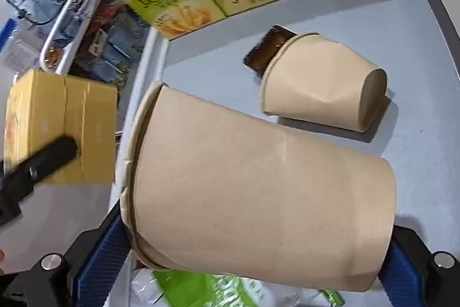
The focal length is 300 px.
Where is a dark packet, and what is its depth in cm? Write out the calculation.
Pixel: (265, 50)
Endpoints: (251, 69), (286, 28)
Size in pixels = sqrt((286 - 251)^2 + (69 - 28)^2) = 54 px
Actual size: about 5.7 cm
Depth = focal length * actual size / size in pixels = 300 * 5.7 / 54 = 31.7 cm
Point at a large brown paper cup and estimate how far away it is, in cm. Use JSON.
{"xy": [257, 194], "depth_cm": 8.4}
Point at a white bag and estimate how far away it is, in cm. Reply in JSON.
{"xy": [146, 285], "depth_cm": 26.8}
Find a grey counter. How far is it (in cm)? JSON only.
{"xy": [430, 137], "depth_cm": 20.3}
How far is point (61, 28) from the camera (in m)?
0.55
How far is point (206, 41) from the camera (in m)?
0.38
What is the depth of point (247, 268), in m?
0.09
